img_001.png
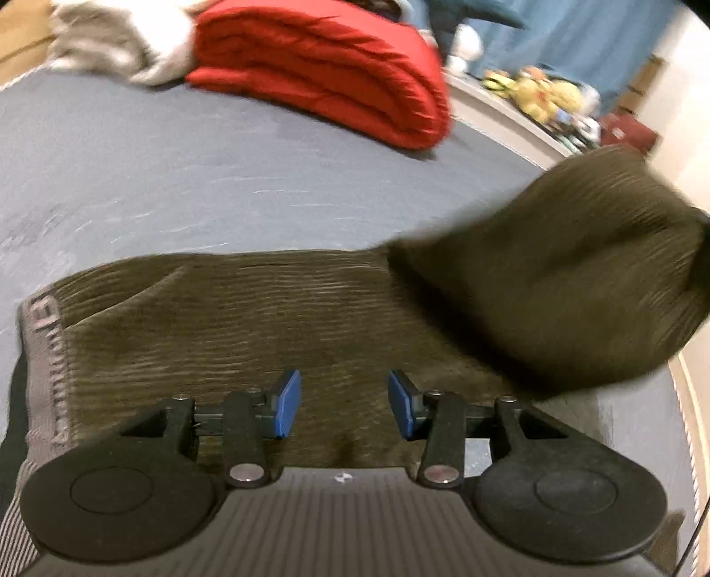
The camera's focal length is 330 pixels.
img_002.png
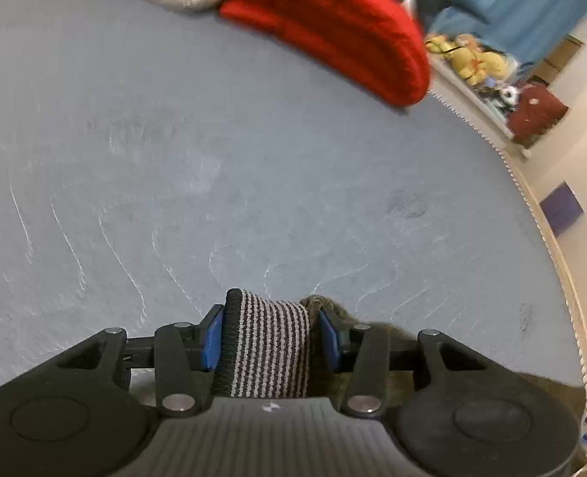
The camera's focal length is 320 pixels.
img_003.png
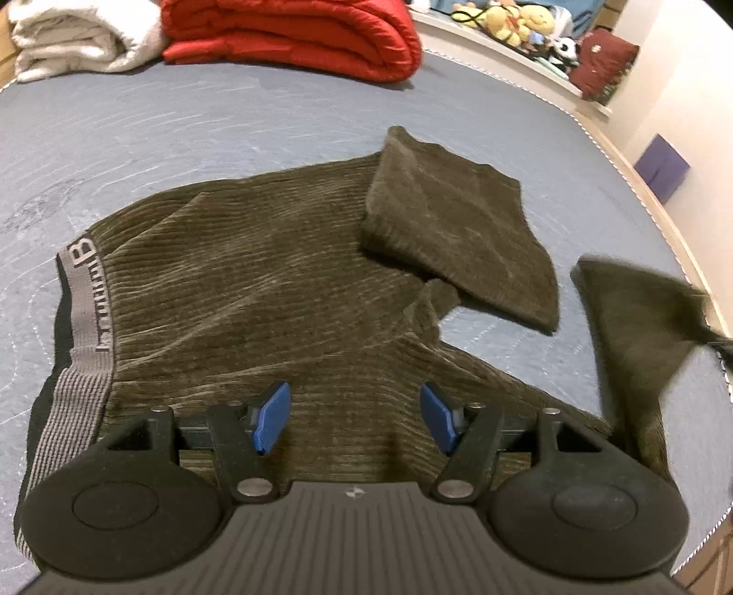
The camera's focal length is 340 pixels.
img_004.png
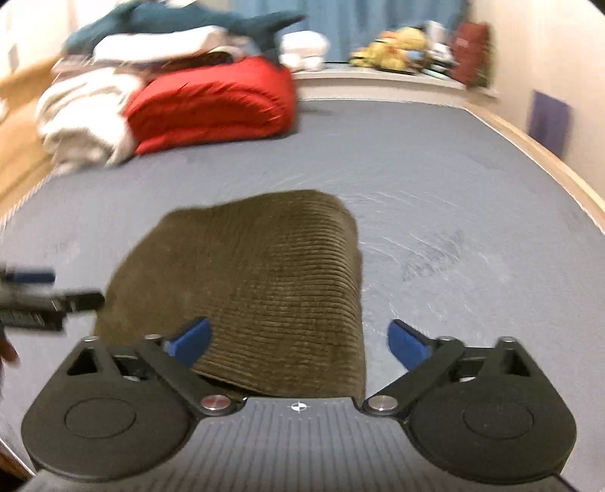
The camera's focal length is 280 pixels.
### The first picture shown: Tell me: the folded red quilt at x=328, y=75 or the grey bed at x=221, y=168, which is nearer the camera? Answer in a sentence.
Measured from the camera, the closer of the folded red quilt at x=328, y=75 and the grey bed at x=221, y=168 is the grey bed.

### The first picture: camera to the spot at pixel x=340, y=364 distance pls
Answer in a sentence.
Measured from the camera, the spot at pixel x=340, y=364 is 28.5 centimetres away.

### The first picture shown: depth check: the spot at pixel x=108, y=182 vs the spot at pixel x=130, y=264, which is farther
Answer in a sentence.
Out of the spot at pixel x=108, y=182 and the spot at pixel x=130, y=264, the one further from the camera is the spot at pixel x=108, y=182.

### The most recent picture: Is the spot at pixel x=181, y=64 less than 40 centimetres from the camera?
No.

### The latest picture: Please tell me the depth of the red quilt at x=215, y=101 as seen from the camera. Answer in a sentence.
The distance from the camera to the red quilt at x=215, y=101 comes out to 74.3 centimetres.

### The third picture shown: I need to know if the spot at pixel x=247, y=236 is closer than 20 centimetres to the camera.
No.

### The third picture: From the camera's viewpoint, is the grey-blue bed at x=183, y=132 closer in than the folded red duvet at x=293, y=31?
Yes.

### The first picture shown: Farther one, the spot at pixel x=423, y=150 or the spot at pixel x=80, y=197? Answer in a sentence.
Between the spot at pixel x=423, y=150 and the spot at pixel x=80, y=197, the more distant from the lens is the spot at pixel x=423, y=150.

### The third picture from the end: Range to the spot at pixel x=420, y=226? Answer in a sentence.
The camera is separated from the spot at pixel x=420, y=226 by 51.2 centimetres.

